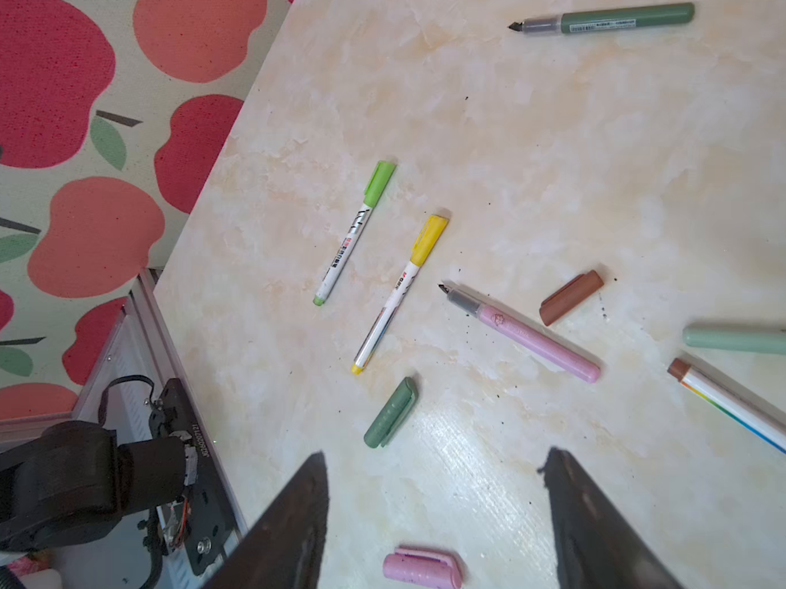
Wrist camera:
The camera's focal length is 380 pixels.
Q1. If a person described the brown cap at column 585, row 285 as being to the left of the yellow cap at column 437, row 223 here, did they make an error?
A1. Yes.

Q2. Suppose the frame were flipped horizontally; would the pink pen at column 520, row 333 then be rightward of the lime-capped pen at column 383, row 171?
A2. No.

Q3. If this photo were flipped vertically, which side of the pink pen at column 520, row 333 would the lime-capped pen at column 383, row 171 appear on, left or right?
A3. Left.

Q4. Reading the camera's view from left to right, is the gripper reached after the dark green pen at column 669, row 14?
A4. No.

